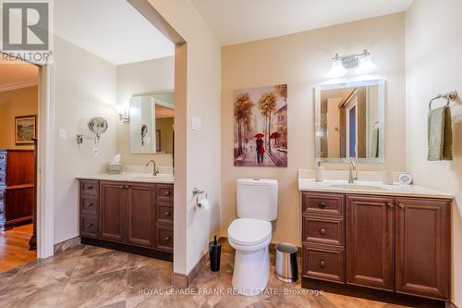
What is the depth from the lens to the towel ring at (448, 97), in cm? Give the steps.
Edge pixels: (428, 103), (461, 98)
True span across the view ≈ 22.7 cm
Span in the image = √((461 − 428)² + (103 − 98)²) = 33 px
Focal length ≈ 210 px
Depth = focal length × true span ÷ span in the image = 210 × 22.7 ÷ 33 = 144.5 cm
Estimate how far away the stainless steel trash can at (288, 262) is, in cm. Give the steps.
Edge pixels: (286, 243), (286, 282)
True span across the view ≈ 35.0 cm
Span in the image = 282 − 243 = 39 px
Depth = focal length × true span ÷ span in the image = 210 × 35.0 ÷ 39 = 188.5 cm
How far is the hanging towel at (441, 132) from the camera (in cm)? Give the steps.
Edge pixels: (439, 107), (439, 160)
True span across the view ≈ 36.1 cm
Span in the image = 160 − 107 = 53 px
Depth = focal length × true span ÷ span in the image = 210 × 36.1 ÷ 53 = 143.0 cm
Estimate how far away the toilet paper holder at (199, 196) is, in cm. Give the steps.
Edge pixels: (199, 188), (199, 207)
True span across the view ≈ 17.2 cm
Span in the image = 207 − 188 = 19 px
Depth = focal length × true span ÷ span in the image = 210 × 17.2 ÷ 19 = 190.1 cm
